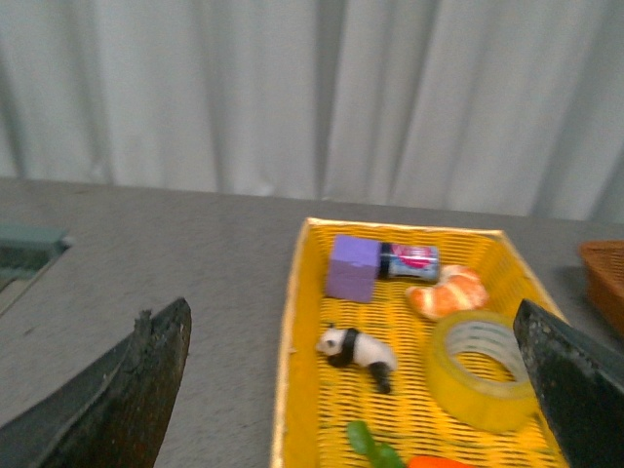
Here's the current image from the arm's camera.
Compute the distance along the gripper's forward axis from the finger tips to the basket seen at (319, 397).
17.2cm
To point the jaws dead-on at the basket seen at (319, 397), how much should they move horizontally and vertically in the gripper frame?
left: 0.3cm and down: 25.5cm
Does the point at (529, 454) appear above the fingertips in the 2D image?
no
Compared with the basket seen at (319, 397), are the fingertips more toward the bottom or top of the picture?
top
